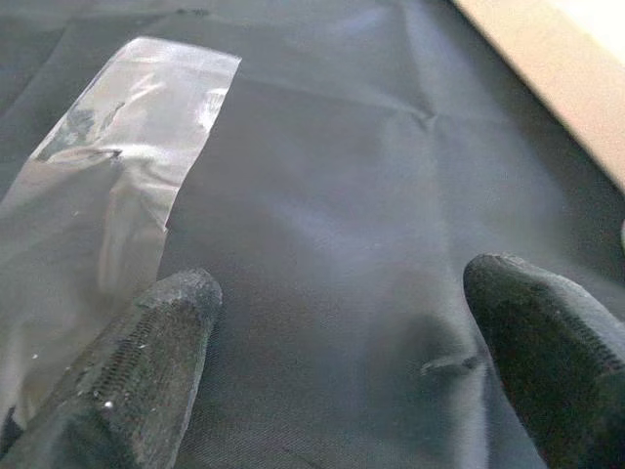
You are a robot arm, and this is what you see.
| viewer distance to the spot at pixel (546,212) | 13.8 centimetres |
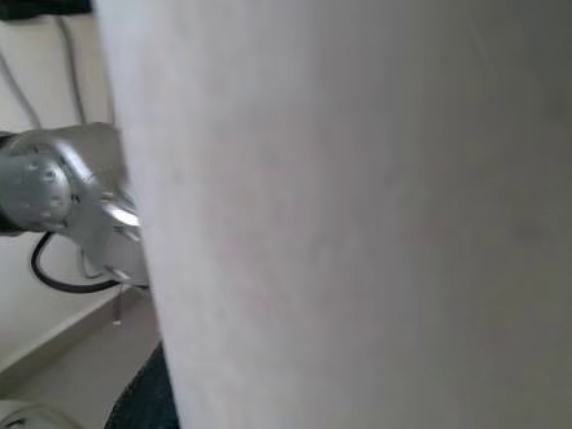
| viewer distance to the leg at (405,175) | 4.4 centimetres |
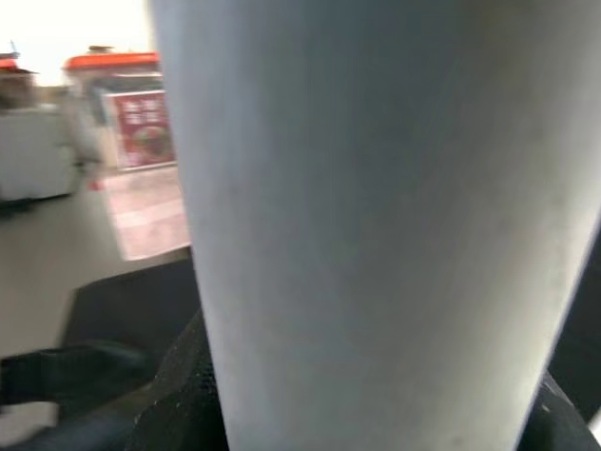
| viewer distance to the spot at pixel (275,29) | 4.0 centimetres |
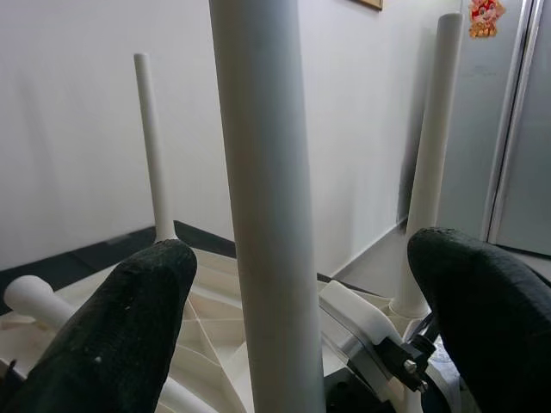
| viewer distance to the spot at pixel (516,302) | 6.4 centimetres |
